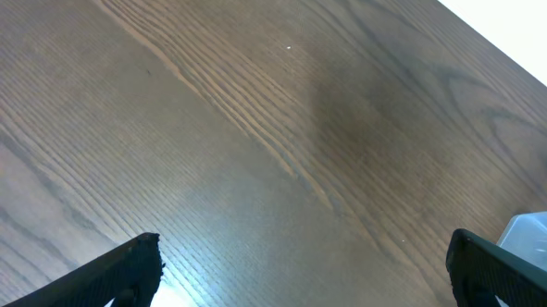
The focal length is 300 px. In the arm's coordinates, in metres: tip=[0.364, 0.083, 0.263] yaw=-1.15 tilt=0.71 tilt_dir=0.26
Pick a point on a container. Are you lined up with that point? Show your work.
Container: at (546, 237)
Spot straight below the gripper: (265, 223)
Gap right in the image ≈ 0.366 m
Gap up in the image ≈ -0.015 m
Image right, in the arm's axes = (cos(yaw), sin(yaw)) = (cos(-1.15), sin(-1.15)) = (0.408, -0.913)
Image up, in the arm's axes = (-sin(yaw), cos(yaw)) = (0.913, 0.408)
Move = gap right · image right + gap up · image up = 0.366 · (0.408, -0.913) + (-0.015) · (0.913, 0.408) = (0.136, -0.340) m
New position = tip + move = (0.364, 0.083) + (0.136, -0.340) = (0.500, -0.257) m
Distance to move = √(0.136² + (-0.340)²) = 0.366 m
Lined up (within 0.02 m)? 0.366 ≥ 0.02, so no
